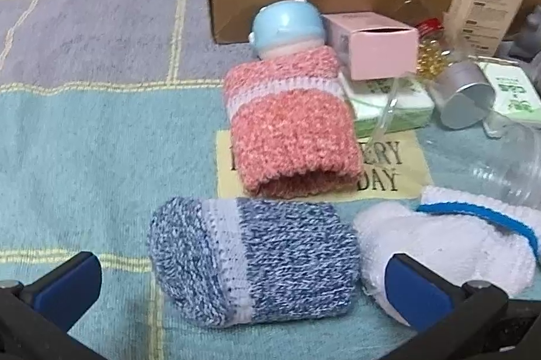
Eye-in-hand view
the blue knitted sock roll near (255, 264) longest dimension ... 8.0 cm.
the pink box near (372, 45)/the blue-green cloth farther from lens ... The blue-green cloth.
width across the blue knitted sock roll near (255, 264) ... 5.1 cm.
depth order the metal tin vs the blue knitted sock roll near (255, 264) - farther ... The metal tin.
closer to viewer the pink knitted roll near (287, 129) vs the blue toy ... The pink knitted roll.
